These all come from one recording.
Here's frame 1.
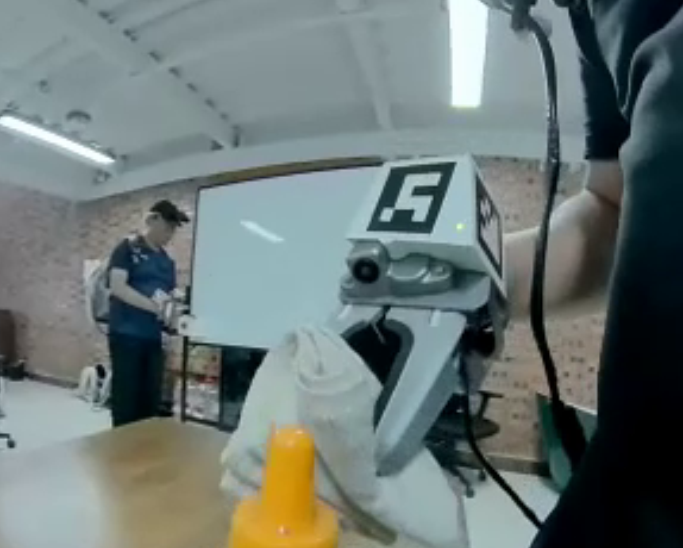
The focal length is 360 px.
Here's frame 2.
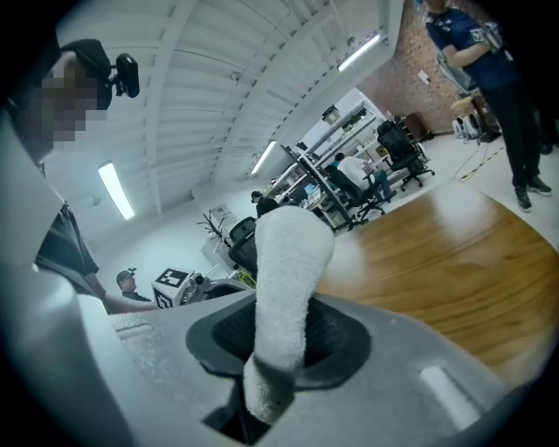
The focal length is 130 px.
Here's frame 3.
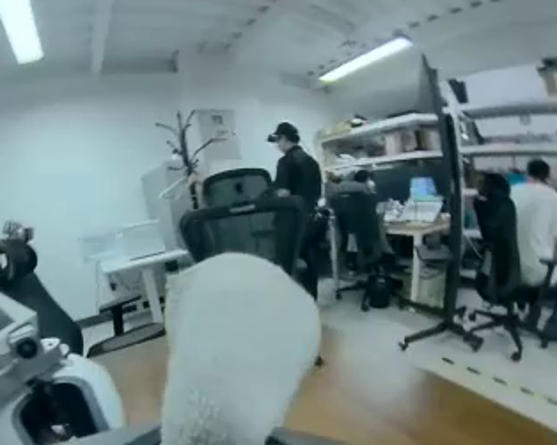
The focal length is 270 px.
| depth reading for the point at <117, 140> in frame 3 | 250 cm |
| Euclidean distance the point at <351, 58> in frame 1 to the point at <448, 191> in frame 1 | 294 cm |
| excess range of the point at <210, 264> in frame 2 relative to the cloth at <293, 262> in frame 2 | 246 cm |
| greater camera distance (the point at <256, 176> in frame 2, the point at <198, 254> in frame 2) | The point at <256, 176> in frame 2 |
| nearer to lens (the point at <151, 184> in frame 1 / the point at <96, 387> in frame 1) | The point at <96, 387> in frame 1 |
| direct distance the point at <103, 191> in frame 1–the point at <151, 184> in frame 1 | 78 cm |
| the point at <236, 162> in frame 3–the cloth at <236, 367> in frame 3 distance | 319 cm |
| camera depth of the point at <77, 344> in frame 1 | 365 cm |
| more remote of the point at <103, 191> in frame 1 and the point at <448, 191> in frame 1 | The point at <103, 191> in frame 1 |
